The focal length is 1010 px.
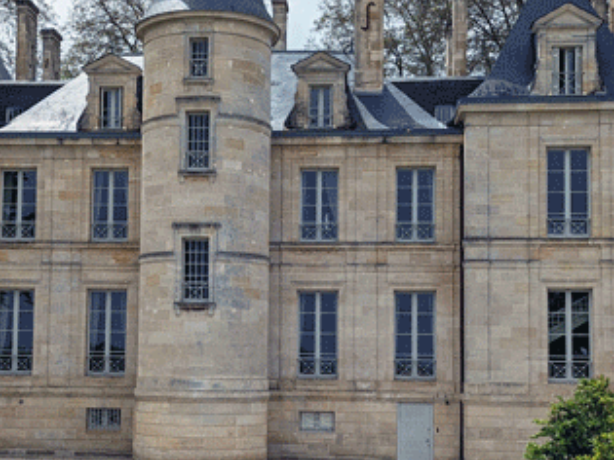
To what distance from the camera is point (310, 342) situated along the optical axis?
74.0 ft

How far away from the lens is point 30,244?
2288cm

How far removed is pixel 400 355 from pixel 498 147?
5030 mm

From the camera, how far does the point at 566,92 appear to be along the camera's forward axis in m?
22.1

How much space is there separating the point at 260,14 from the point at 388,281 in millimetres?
6475

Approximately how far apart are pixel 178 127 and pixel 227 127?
1.02 m

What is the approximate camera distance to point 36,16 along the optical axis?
27.5 meters

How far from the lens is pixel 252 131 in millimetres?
21419

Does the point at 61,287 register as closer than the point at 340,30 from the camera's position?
Yes

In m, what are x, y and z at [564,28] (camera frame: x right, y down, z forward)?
(5.52, -4.34, 21.87)

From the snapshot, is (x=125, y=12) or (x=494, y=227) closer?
(x=494, y=227)

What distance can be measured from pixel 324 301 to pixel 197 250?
3.40 metres

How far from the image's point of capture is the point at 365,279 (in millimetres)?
22524

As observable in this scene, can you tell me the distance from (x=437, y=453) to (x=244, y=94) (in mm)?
8796

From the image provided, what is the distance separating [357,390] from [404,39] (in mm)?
12304

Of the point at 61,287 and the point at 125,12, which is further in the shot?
the point at 125,12

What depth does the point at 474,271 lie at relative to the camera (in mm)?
21711

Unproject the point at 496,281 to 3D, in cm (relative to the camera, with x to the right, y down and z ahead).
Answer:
(402, 110, 2167)

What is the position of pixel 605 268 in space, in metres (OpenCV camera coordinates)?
(6.28, 0.80, 21.54)

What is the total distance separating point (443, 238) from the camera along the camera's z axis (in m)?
22.5

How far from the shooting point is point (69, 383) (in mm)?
22578
